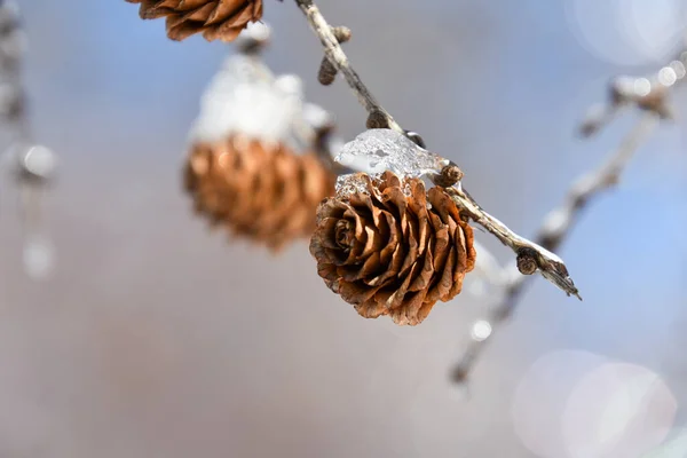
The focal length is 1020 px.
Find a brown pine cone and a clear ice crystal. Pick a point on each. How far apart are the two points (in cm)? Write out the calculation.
Brown pine cone: at (393, 247), depth ≈ 13.9 cm
Clear ice crystal: at (388, 155), depth ≈ 14.4 cm
Difference in the image plane ≈ 1.3 cm
Depth difference = 14.4 − 13.9 = 0.5 cm
Straight-line distance = √(difference in the image plane² + depth difference²) = √(1.3² + 0.5²) = 1.4 cm
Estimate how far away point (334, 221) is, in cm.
14.0
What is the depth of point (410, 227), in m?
0.139
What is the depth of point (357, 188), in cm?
14.4
